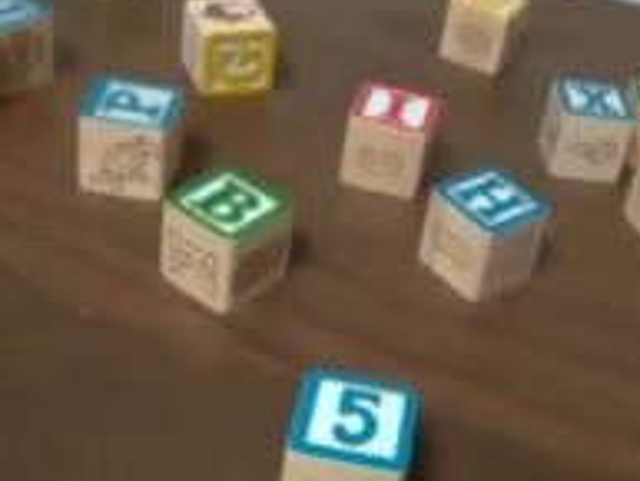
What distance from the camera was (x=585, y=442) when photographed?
320 millimetres

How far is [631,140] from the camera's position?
16.52 inches

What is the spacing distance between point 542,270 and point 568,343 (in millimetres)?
36

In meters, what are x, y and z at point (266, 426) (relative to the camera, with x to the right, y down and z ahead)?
(-0.014, 0.052, 0.314)

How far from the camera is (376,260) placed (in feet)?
1.238

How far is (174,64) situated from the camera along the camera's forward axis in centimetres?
46.7

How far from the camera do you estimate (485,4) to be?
481mm

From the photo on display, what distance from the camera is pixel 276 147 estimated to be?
0.425 m

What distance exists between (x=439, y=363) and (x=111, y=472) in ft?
0.341

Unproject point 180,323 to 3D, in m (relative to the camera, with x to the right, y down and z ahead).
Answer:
(-0.042, 0.025, 0.344)

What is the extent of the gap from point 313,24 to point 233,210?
0.195m

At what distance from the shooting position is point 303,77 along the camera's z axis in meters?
0.470

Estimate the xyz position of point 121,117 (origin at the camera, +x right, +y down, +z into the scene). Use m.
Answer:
(-0.066, -0.042, 0.375)

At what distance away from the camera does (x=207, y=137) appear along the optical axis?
426mm

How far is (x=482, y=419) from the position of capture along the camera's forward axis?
0.324 m

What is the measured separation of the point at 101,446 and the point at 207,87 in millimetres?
185

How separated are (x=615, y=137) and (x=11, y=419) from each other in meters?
0.245
